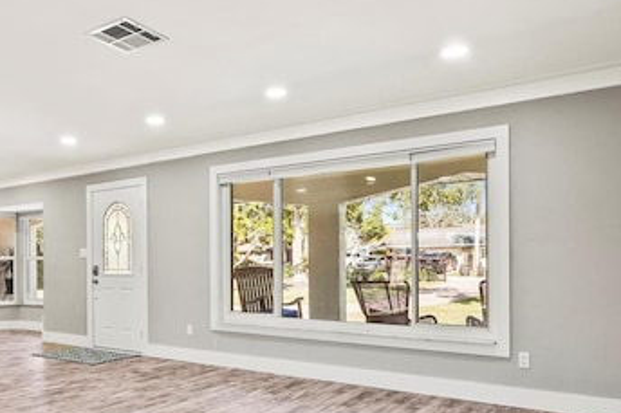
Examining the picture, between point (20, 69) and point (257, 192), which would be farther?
point (257, 192)

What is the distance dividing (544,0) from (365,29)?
898mm

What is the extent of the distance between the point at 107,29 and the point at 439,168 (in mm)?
2977

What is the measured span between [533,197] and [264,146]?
2.53m

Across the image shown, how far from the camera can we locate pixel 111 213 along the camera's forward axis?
6.86m

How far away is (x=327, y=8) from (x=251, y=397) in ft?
9.75

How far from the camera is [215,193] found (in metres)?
5.96

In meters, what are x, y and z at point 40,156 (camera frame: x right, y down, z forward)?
(-3.34, -0.63, 6.46)

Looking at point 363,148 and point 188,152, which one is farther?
point 188,152

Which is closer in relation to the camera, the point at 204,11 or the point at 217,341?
the point at 204,11

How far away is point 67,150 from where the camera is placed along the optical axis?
617 cm

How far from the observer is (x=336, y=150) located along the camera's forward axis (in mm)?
5343

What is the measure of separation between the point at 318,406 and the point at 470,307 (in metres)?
1.53

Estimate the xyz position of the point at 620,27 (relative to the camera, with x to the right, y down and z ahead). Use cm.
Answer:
(173, -100, 364)

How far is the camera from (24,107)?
446cm

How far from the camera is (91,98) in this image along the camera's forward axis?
4328 mm

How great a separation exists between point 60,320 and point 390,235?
483 cm

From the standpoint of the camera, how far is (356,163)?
5279mm

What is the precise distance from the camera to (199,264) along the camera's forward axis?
19.6 ft

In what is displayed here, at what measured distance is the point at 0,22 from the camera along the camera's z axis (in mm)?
2895

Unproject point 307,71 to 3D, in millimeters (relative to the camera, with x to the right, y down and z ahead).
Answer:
(-49, -937, 4038)

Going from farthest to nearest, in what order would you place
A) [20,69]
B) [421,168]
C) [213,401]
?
[421,168] > [213,401] > [20,69]

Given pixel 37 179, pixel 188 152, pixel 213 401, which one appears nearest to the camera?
pixel 213 401
